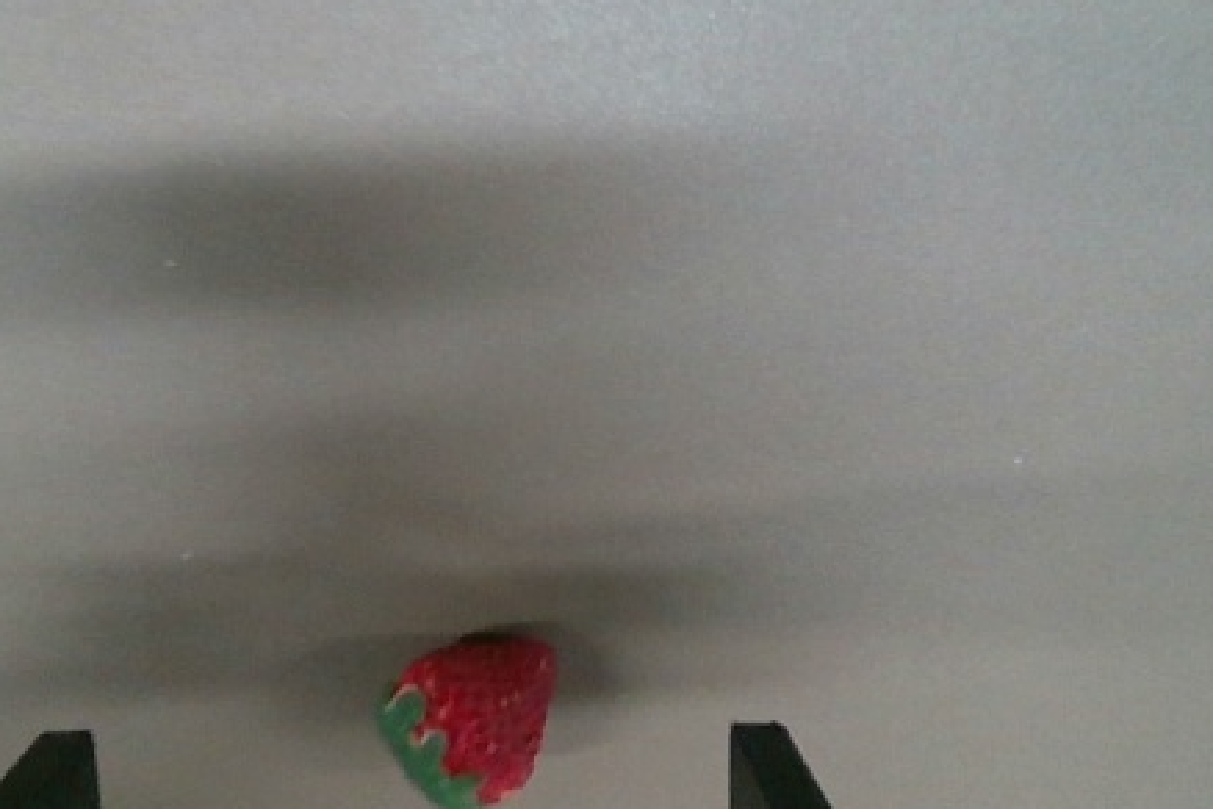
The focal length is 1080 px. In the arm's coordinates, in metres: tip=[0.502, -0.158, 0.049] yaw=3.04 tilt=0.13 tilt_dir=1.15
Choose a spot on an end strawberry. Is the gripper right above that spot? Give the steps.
End strawberry: at (474, 724)
Spot straight below the gripper: (444, 571)
Offset right in the image: about 0.007 m
Offset up in the image: about -0.020 m
Image right, in the arm's axes = (cos(yaw), sin(yaw)) = (cos(3.04), sin(3.04)) = (-0.995, 0.101)
Image up, in the arm's axes = (-sin(yaw), cos(yaw)) = (-0.101, -0.995)
Move = offset right * image right + offset up * image up = 0.007 * (-0.995, 0.101) + (-0.020) * (-0.101, -0.995) = (-0.005, 0.021) m
Goal = tip + move = (0.502, -0.158) + (-0.005, 0.021) = (0.497, -0.137) m
Length of the move = sqrt((-0.005)^2 + 0.021^2) = 0.022 m
Lined up (within 0.02 m)? 0.022 >= 0.02, so no
